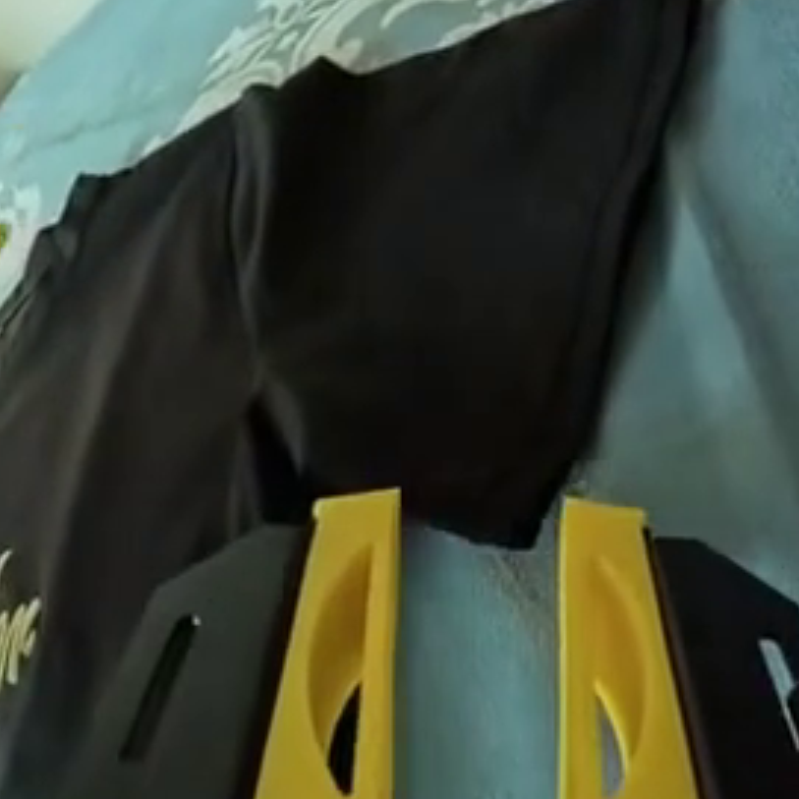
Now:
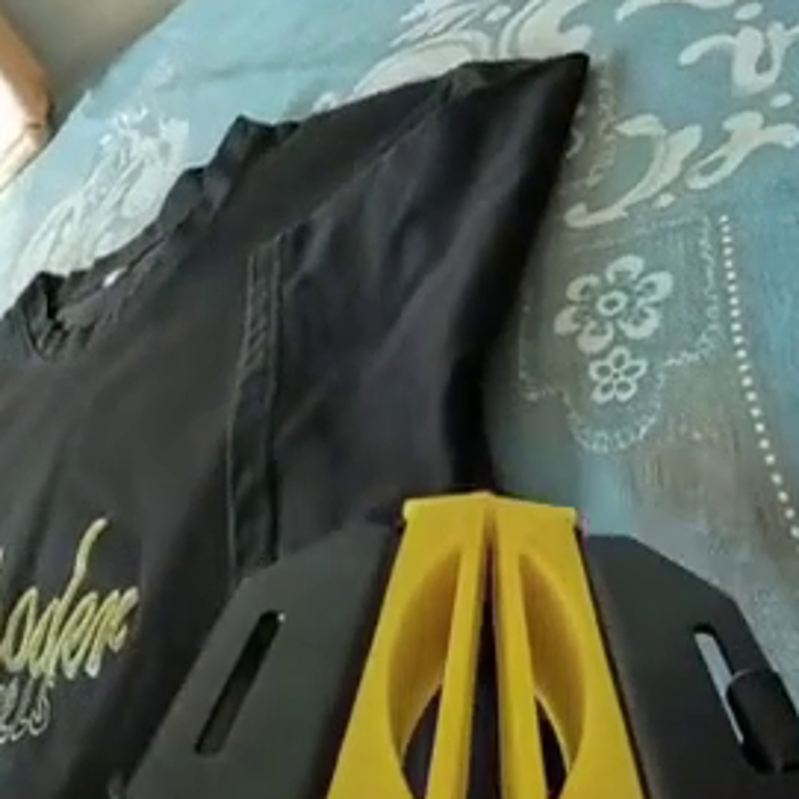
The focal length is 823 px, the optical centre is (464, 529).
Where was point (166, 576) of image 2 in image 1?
[59, 582]
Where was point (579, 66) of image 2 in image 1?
[355, 75]
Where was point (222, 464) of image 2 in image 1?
[97, 476]
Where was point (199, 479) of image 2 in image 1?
[80, 493]
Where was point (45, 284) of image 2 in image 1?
out of view
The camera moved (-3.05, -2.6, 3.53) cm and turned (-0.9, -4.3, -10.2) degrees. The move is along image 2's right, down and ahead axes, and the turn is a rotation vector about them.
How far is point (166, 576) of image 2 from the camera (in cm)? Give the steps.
Match in image 1: (59, 582)
Lens distortion: too large to triangulate
Depth by eye ≈ 27.2 cm
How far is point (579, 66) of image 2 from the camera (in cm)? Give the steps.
Match in image 1: (355, 75)
Lens distortion: too large to triangulate
Depth by eye ≈ 26.3 cm
